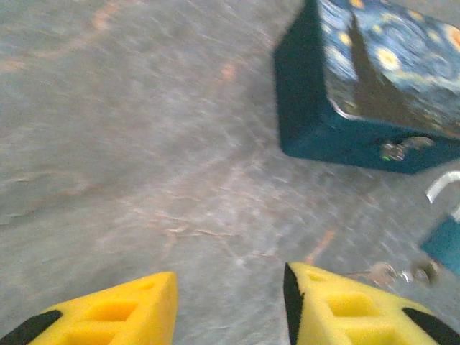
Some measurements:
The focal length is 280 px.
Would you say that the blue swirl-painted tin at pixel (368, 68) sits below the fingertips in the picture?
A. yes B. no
B. no
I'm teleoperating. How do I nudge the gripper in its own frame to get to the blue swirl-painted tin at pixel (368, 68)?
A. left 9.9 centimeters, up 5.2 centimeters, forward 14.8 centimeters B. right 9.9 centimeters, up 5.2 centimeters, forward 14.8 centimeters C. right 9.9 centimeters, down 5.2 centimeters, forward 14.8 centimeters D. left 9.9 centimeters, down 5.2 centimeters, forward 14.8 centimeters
B. right 9.9 centimeters, up 5.2 centimeters, forward 14.8 centimeters
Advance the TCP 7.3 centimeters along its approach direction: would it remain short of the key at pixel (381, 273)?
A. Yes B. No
A. Yes
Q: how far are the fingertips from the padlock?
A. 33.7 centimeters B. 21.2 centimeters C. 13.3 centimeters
C. 13.3 centimeters
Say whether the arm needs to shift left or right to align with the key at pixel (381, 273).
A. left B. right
B. right
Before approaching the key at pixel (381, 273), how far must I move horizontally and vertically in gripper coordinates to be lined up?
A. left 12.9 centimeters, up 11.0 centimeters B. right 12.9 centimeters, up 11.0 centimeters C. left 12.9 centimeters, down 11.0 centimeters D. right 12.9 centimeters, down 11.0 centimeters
D. right 12.9 centimeters, down 11.0 centimeters
